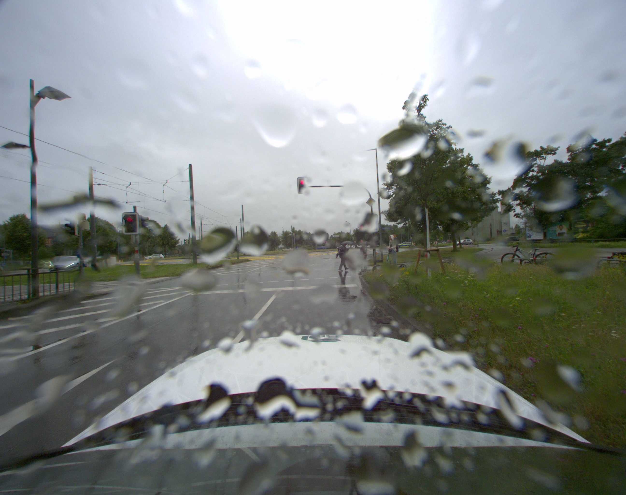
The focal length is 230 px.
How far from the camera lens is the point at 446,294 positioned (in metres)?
4.41

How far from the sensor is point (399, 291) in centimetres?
515

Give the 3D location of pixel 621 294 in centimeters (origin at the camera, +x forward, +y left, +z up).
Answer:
(407, -527, -82)

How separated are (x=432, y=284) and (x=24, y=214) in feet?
282

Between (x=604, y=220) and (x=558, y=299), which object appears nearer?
(x=558, y=299)

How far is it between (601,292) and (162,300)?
10.2 m

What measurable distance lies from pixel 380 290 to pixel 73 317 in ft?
24.5

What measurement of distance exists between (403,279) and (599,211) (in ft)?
154

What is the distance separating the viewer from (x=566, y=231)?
36.4 metres

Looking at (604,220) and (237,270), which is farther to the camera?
(604,220)

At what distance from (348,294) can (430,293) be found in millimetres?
9071

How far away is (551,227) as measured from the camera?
1457 inches

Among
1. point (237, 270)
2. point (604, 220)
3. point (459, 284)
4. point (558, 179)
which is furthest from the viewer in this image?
point (558, 179)

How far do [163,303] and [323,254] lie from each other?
30.1 metres

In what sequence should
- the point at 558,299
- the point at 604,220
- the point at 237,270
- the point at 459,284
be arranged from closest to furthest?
the point at 558,299
the point at 459,284
the point at 237,270
the point at 604,220

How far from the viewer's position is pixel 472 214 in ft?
85.2

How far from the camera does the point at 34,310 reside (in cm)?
604

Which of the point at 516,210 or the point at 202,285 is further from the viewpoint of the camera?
the point at 516,210

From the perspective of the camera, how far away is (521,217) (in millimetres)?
40543

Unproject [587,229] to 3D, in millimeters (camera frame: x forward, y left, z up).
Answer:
(30679, -35357, 2166)

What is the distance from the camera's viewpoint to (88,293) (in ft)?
27.6

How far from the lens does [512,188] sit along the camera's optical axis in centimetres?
4231

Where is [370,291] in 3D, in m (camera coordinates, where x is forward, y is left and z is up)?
(7.34, -1.67, -1.40)
